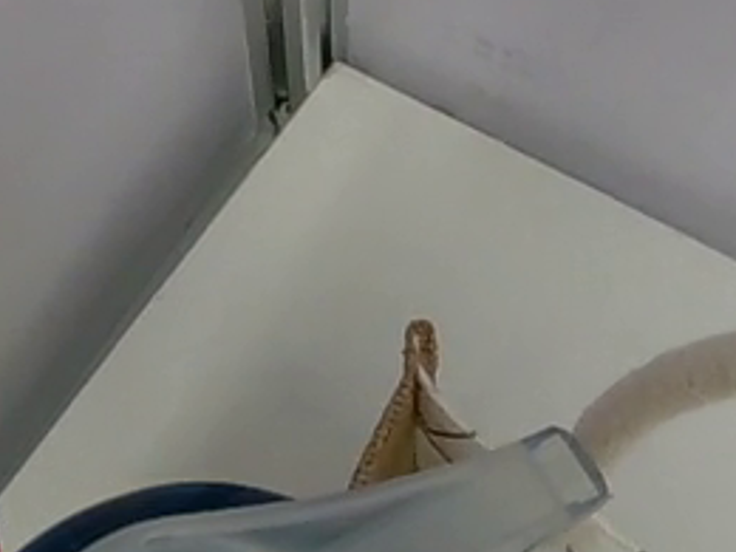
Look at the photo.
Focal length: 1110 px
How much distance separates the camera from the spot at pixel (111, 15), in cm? 35.4 cm
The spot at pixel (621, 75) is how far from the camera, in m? 0.399 m
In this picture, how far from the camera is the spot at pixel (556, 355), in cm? 40.7 cm
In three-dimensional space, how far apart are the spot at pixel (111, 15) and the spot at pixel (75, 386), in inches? 5.7 in
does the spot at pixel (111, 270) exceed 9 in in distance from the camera Yes
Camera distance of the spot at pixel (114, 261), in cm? 43.4 cm
